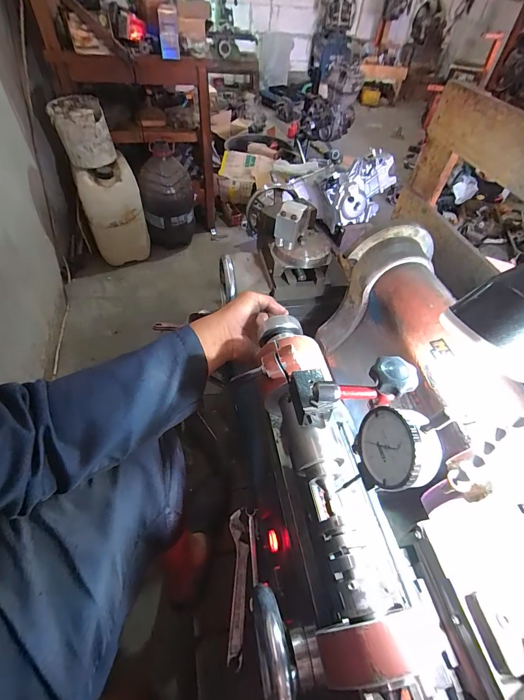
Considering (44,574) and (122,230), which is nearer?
(44,574)

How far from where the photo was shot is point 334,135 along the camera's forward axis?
7.255 feet

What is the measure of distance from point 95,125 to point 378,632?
5.186ft

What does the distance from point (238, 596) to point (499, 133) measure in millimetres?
1057

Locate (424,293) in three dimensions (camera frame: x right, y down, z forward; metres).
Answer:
(0.210, -0.072, 0.429)

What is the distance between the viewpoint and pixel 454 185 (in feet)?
7.081

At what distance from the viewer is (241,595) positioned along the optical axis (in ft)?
2.344

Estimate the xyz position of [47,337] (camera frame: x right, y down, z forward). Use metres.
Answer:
(-0.771, -0.046, 1.197)

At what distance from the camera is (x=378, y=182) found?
1.674 meters

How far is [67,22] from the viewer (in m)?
1.190

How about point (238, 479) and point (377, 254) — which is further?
point (238, 479)

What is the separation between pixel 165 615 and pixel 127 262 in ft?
4.724

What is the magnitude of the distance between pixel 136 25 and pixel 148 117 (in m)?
0.331

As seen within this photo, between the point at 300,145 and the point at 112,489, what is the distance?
252.6 centimetres

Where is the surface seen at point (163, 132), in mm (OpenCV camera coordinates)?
(-475, -1053, 1613)

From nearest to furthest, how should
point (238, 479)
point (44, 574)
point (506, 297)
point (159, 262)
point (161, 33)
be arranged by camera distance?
point (506, 297), point (44, 574), point (238, 479), point (161, 33), point (159, 262)

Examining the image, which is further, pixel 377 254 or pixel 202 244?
pixel 202 244

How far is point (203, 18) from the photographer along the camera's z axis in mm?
1384

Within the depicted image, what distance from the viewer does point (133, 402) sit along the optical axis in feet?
1.169

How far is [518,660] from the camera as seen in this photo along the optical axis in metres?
0.295

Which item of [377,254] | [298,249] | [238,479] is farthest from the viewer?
[238,479]

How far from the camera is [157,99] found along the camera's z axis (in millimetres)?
1801

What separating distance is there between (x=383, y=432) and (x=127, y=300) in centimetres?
144.1
